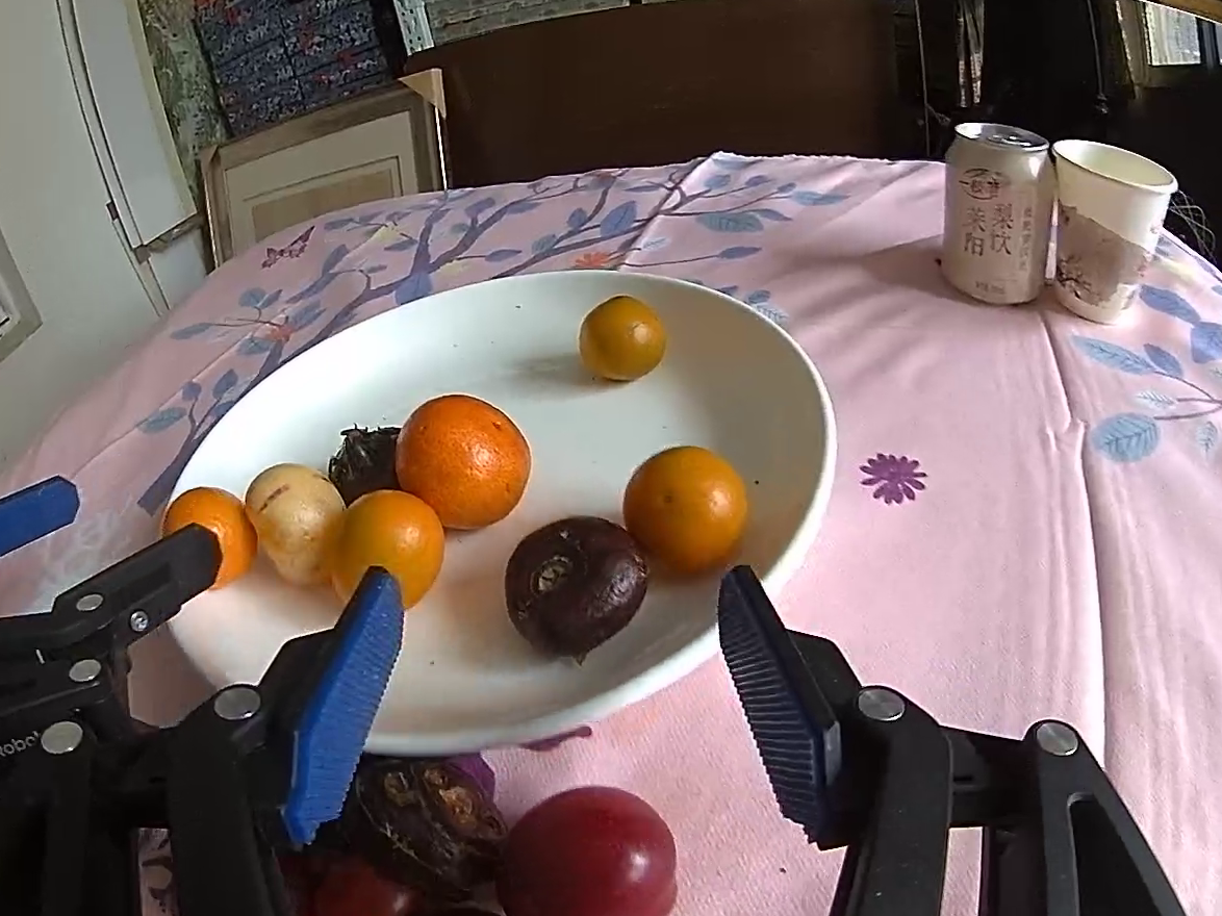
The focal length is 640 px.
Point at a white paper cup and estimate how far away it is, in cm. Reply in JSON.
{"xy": [1093, 253], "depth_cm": 23.2}
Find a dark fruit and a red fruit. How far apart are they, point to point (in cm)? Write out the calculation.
Dark fruit: pixel (573, 573), depth ≈ 17.1 cm
Red fruit: pixel (585, 879), depth ≈ 10.2 cm
Offset across the image ≈ 4.8 cm
Depth offset = 17.1 − 10.2 = 6.9 cm
Straight-line distance = √(offset across the image² + depth offset²) = √(4.8² + 6.9²) = 8.4 cm
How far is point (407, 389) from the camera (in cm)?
31.2
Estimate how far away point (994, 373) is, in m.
0.243
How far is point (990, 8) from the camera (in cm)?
66.0
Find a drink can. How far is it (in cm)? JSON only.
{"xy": [1001, 183], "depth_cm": 24.7}
